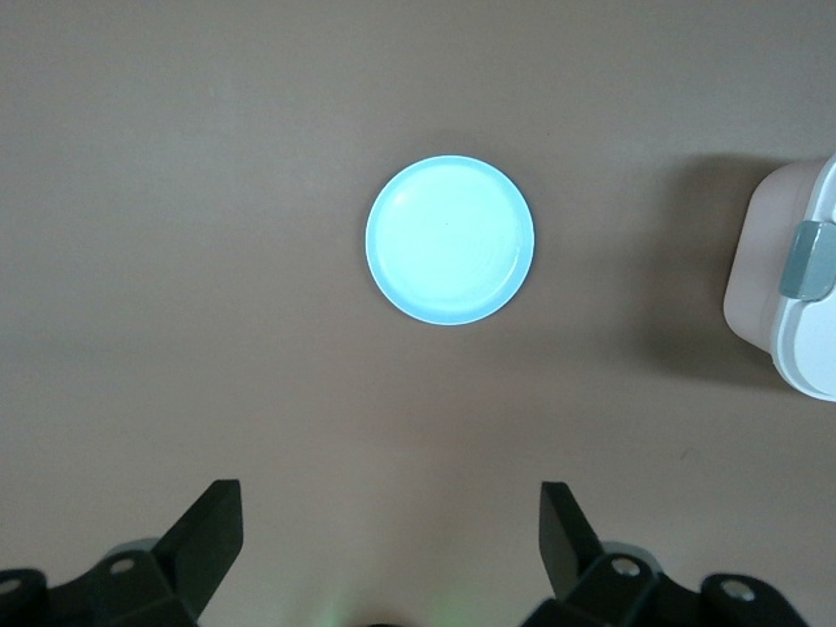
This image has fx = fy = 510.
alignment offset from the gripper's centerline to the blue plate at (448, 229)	39 mm to the right and 127 mm up
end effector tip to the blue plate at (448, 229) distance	438 mm
